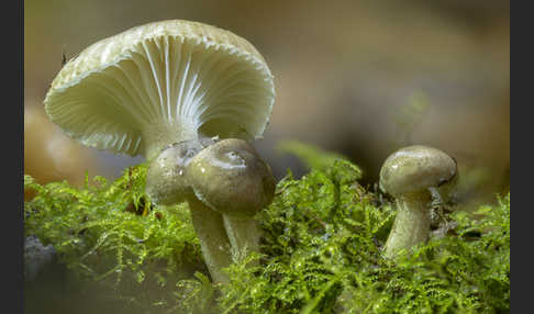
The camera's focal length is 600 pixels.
**Question:** closest to cam between the mushroom stem seen at [211, 238] and the surface at [152, 107]?
(1) the surface at [152, 107]
(2) the mushroom stem seen at [211, 238]
**Answer:** 2

**Question:** how far the surface at [346, 257] from the surface at [213, 233]
(1) 0.5 inches
(2) 1.2 inches
(3) 0.3 inches
(4) 2.5 inches
**Answer:** 2

**Question:** Could you figure out which of the surface at [346, 257] and the surface at [82, 129] is farther away?
(1) the surface at [346, 257]
(2) the surface at [82, 129]
**Answer:** 2

**Question:** the depth at the surface at [213, 233]?
(1) 5.3 inches
(2) 3.6 inches
**Answer:** 1

**Question:** Estimate how far the mushroom stem seen at [211, 238] lies from the surface at [152, 107] in the physical scene.
(1) 2.0 inches
(2) 1.3 inches
**Answer:** 1

